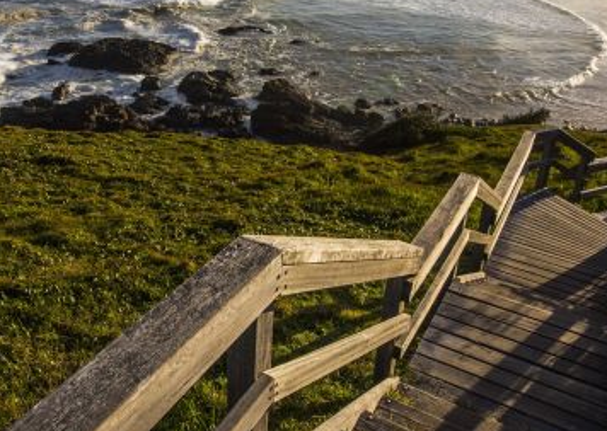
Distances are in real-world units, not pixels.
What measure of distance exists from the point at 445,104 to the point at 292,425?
78.2ft

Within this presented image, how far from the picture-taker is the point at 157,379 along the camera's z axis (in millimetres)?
1893

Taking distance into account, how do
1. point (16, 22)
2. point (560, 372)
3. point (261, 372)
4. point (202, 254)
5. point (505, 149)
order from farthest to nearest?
point (16, 22)
point (505, 149)
point (202, 254)
point (560, 372)
point (261, 372)

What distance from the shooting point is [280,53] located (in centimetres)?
3206

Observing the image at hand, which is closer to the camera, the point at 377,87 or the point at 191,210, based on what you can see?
the point at 191,210

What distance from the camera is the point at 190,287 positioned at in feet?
7.31

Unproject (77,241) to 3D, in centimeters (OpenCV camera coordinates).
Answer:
(-326, 35, 951)

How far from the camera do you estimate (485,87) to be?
96.0 feet

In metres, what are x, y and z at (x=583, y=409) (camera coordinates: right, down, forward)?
(2.33, 1.60, 5.56)

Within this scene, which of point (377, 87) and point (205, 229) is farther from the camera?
point (377, 87)

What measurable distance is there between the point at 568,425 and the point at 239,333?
4018mm

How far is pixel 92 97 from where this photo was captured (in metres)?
24.0

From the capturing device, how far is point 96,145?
17477 millimetres

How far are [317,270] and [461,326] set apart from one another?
13.1 ft

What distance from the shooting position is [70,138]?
18416mm

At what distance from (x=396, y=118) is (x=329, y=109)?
2.64 m

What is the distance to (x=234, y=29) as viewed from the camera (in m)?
34.6

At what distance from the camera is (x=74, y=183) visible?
1336 centimetres

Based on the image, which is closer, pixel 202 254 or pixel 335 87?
pixel 202 254

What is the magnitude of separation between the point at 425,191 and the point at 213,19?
1051 inches

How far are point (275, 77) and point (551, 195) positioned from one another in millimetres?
19115

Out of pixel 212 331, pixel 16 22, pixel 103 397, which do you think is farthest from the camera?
pixel 16 22

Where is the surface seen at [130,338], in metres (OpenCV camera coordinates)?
(-0.51, 0.36, 1.98)
